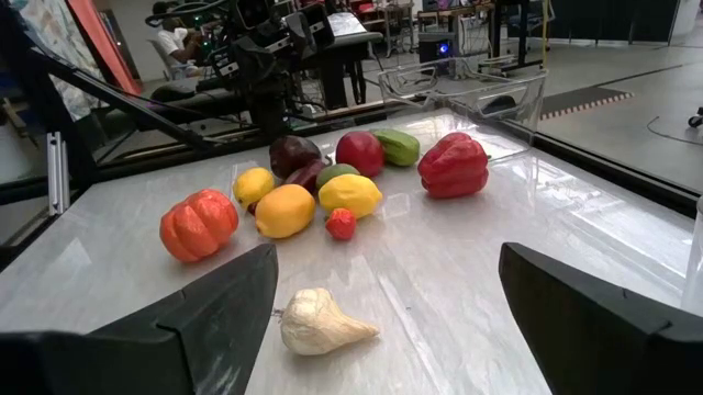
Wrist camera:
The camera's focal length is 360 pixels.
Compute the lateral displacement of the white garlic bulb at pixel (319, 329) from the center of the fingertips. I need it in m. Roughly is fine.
Approximately 0.04 m to the left.
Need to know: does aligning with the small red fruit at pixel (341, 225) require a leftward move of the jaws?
Yes
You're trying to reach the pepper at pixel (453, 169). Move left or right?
Right, I think.
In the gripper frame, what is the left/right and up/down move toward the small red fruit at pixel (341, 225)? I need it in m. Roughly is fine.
Shift 0.02 m to the left and 0.10 m down.
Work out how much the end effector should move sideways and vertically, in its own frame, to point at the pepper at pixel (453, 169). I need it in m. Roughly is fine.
To center the pepper at pixel (453, 169) on the tool axis, the gripper moves 0.10 m to the right and 0.05 m down.
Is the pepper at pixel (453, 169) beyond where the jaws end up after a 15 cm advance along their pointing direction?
Yes
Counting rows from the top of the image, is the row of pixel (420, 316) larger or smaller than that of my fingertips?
The row number is larger for pixel (420, 316).
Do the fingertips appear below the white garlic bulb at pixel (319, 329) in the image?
No.
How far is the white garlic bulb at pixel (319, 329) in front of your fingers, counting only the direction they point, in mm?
Close to 104 mm.
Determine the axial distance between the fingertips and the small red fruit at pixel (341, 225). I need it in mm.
243 mm forward.
